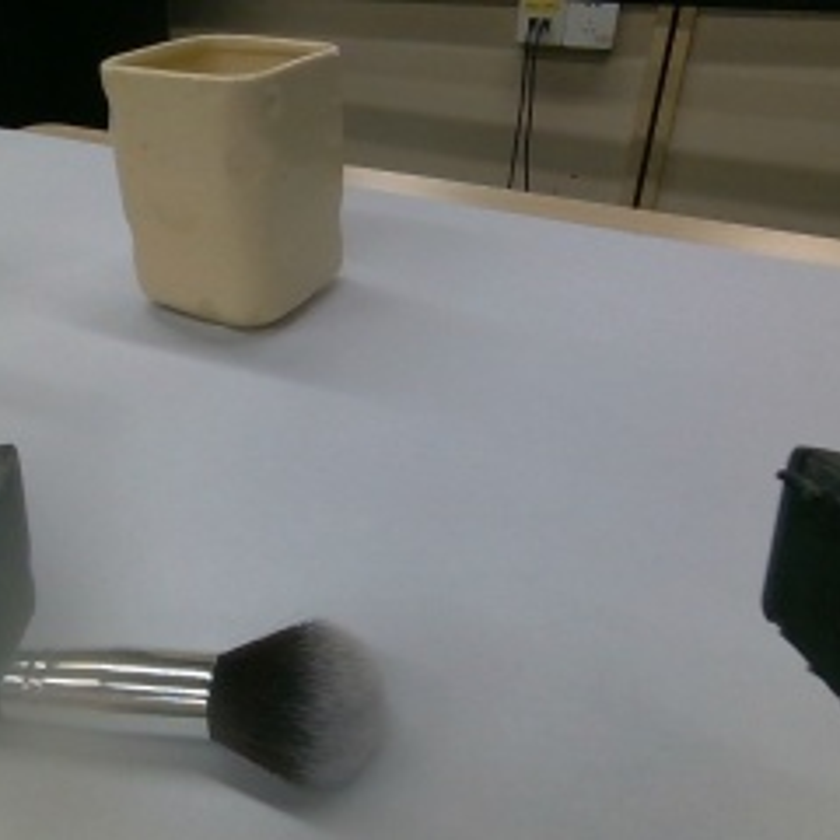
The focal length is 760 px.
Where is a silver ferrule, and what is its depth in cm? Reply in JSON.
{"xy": [113, 680], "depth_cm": 17.9}
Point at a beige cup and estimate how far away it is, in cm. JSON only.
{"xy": [222, 99], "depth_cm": 28.0}
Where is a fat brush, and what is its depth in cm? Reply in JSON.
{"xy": [285, 701], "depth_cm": 16.3}
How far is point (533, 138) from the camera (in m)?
1.480
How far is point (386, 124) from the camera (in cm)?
159.5
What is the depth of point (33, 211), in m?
0.480
